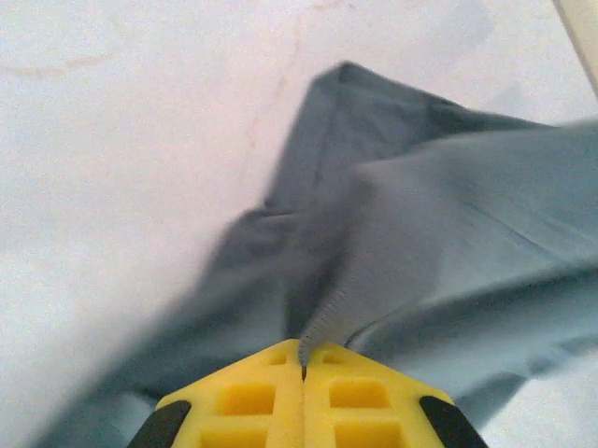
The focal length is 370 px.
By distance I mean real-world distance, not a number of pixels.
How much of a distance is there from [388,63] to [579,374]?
351mm

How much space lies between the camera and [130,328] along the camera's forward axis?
19.9 cm

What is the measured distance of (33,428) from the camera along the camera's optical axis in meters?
0.171

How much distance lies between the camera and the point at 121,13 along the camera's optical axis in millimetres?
243

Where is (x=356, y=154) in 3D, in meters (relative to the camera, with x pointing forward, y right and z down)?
(0.294, 0.045, -0.055)

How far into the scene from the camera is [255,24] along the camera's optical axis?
0.290m

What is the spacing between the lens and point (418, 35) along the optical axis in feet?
1.241

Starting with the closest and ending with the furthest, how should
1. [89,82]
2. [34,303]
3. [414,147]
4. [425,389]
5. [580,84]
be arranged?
[425,389]
[34,303]
[89,82]
[414,147]
[580,84]

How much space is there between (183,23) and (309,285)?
0.676 ft

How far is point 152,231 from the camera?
217 mm

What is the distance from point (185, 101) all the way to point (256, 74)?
0.062 meters

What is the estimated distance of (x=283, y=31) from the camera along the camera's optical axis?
0.301 m

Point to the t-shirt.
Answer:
[448, 233]

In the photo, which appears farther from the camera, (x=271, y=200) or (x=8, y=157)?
(x=271, y=200)

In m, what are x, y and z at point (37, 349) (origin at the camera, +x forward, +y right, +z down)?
(0.180, -0.129, 0.062)

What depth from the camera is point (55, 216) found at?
0.198m

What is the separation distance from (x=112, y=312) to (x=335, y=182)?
0.558 feet

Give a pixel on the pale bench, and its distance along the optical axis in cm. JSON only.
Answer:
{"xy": [140, 140], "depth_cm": 22.8}

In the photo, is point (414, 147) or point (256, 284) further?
point (414, 147)
